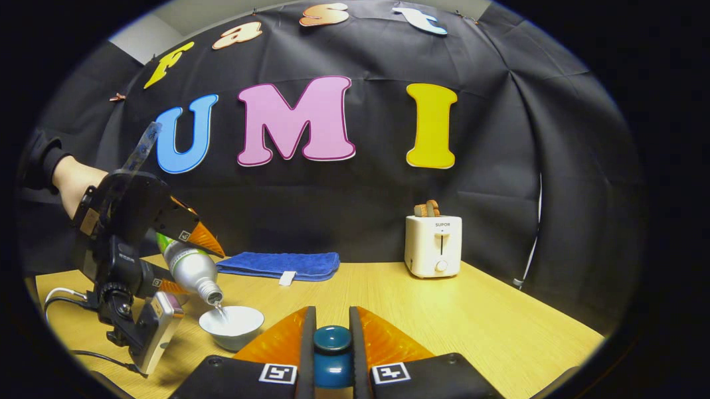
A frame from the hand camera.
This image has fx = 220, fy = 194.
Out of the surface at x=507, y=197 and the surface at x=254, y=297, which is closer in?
the surface at x=254, y=297
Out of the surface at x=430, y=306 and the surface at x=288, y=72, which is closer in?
the surface at x=430, y=306
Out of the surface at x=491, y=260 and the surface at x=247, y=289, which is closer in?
the surface at x=247, y=289
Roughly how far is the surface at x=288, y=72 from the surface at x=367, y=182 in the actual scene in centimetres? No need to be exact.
51 centimetres
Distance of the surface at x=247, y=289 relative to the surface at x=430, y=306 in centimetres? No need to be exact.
40 centimetres
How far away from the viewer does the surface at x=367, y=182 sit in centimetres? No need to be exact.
65 centimetres
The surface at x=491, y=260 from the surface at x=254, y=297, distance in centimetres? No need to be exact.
67 centimetres
